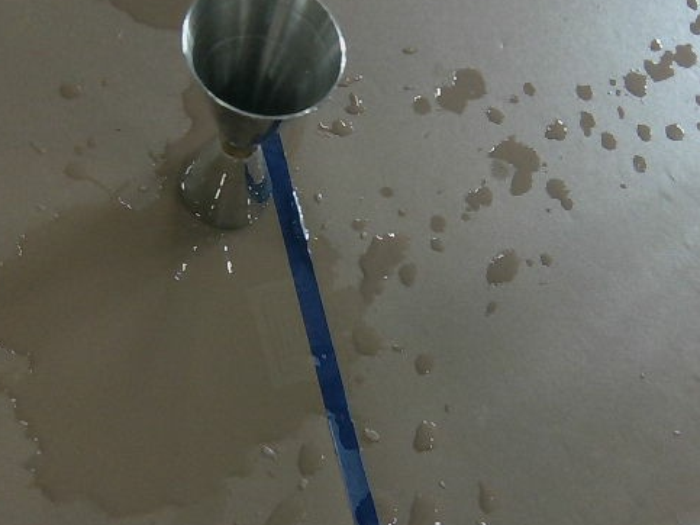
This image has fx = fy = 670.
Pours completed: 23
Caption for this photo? A metal double-ended cup stands on a wet surface beside a blue strip.
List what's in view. Metal jigger, blue strip, spilled liquid, droplets, grey-brown surface
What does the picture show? An hourglass-shaped metal cup stands on a flat grey-brown surface with a blue strip, a spill and scattered drops of liquid.
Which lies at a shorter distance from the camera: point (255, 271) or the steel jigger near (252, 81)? The steel jigger near (252, 81) is closest.
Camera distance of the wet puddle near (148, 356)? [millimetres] Estimated at 279 millimeters.
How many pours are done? 23 pours have been completed.
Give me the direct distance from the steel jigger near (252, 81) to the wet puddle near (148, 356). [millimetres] About 122 millimeters apart.
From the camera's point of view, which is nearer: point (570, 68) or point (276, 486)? Point (276, 486) is closer.
